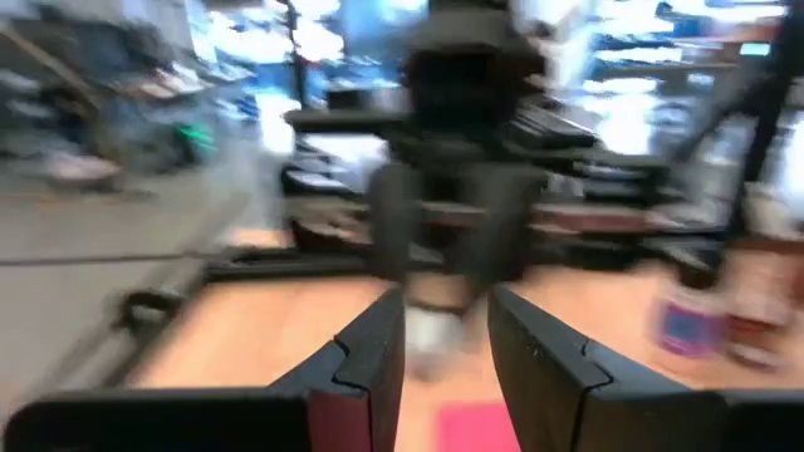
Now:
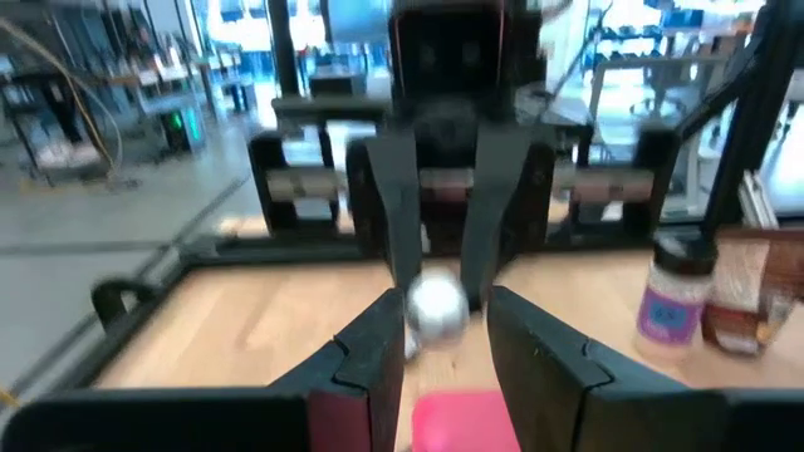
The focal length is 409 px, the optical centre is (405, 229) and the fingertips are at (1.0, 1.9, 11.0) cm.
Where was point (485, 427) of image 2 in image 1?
[491, 438]
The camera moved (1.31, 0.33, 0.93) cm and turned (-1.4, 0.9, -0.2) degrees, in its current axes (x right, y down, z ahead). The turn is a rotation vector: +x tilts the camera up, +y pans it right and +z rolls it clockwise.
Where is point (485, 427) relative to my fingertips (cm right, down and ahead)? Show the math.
In image 1: (491, 438)
Lens distortion: too large to triangulate
Depth ≈ 27.7 cm
Right of the camera = (x − centre x) × depth / focal length = (485 − 405) × 27.7 / 409 = 5.4 cm
Down from the camera = (y − centre y) × depth / focal length = (427 − 229) × 27.7 / 409 = 13.4 cm
Offset = (right, down, depth) − fingertips = (5.4, 13.4, 27.7) − (1.0, 1.9, 11.0) = (4.4, 11.5, 16.7) cm
If I closed now, would that point be between the fingertips? no
